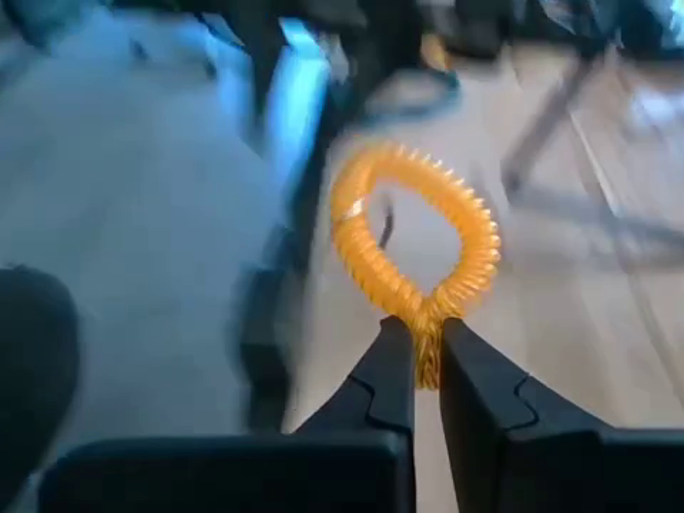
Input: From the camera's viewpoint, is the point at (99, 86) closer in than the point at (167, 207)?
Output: no
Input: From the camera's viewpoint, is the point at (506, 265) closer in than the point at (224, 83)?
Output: yes
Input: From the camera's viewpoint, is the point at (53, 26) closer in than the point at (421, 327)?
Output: no
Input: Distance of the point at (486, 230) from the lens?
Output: about 0.4 feet
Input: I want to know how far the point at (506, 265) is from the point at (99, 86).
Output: about 7.2 feet
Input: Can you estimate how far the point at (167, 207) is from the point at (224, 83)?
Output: about 2.7 feet
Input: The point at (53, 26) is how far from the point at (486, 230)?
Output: about 9.7 feet
